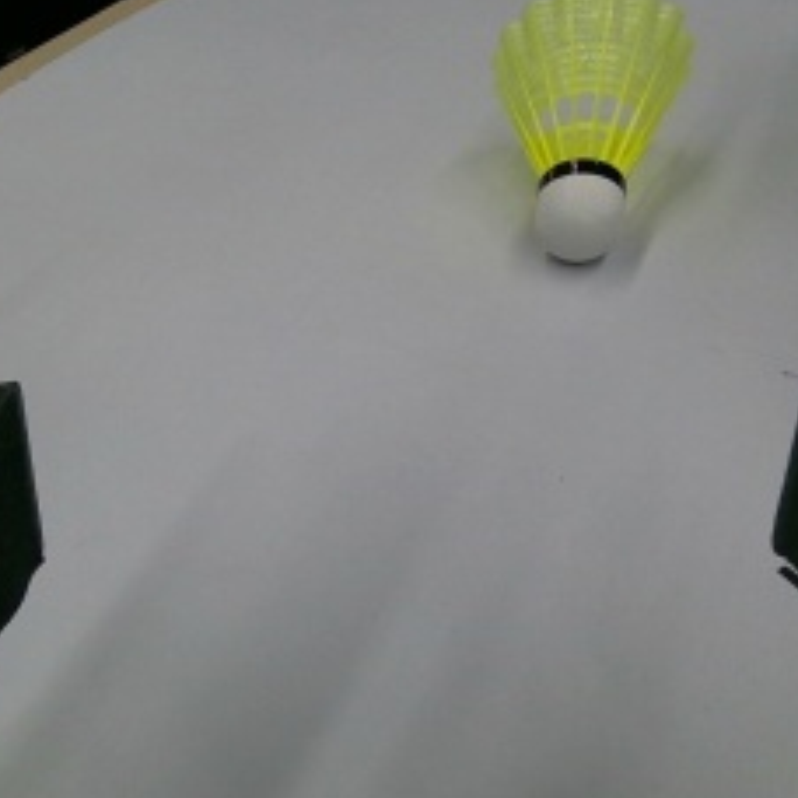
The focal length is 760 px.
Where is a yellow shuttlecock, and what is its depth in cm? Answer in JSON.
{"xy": [593, 54], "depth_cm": 23.1}
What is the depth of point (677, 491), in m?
0.17
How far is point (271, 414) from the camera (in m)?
0.21
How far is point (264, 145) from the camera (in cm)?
31.7
